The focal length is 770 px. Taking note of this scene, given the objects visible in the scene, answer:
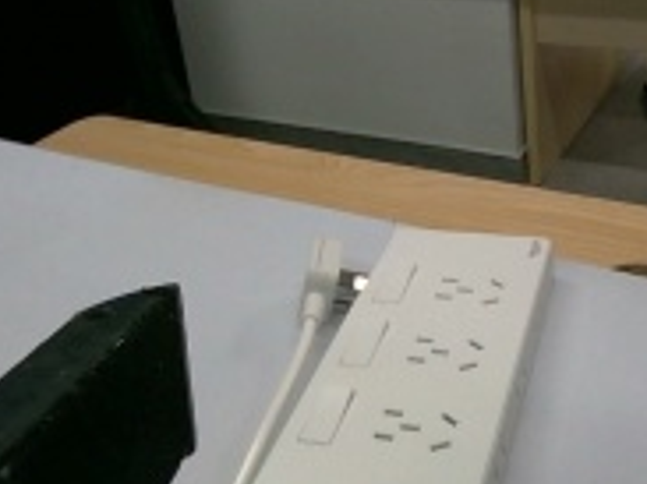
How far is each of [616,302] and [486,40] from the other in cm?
122.7

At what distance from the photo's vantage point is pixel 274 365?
0.382m

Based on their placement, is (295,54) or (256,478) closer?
(256,478)

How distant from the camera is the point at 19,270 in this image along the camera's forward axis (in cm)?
51.0

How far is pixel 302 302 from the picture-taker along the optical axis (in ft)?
1.271

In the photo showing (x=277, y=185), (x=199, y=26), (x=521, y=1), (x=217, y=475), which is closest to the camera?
(x=217, y=475)

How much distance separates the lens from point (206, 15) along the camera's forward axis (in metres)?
1.862

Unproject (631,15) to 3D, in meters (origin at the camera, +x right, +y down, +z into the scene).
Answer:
(0.567, -0.419, 1.362)

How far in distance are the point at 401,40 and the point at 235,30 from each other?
17.00 inches

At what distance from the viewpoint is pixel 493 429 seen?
0.286 metres

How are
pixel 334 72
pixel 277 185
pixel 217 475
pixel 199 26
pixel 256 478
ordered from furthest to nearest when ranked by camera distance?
pixel 199 26 → pixel 334 72 → pixel 277 185 → pixel 217 475 → pixel 256 478

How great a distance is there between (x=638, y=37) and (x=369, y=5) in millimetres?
550

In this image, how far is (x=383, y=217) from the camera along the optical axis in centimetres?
51.6

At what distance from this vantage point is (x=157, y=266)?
18.94 inches

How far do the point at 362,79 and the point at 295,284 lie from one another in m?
1.339

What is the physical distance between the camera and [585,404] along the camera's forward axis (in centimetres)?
31.8

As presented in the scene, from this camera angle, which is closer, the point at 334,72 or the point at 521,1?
the point at 521,1

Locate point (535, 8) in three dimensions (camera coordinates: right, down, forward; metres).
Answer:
(0.410, -0.451, 1.451)

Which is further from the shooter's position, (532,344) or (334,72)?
(334,72)

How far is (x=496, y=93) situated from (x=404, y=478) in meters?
1.373

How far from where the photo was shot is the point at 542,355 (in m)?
0.348

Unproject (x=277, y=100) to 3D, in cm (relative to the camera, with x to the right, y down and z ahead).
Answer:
(-10.1, -33.5, 187.5)

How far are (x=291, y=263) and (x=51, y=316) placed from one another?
0.449 ft
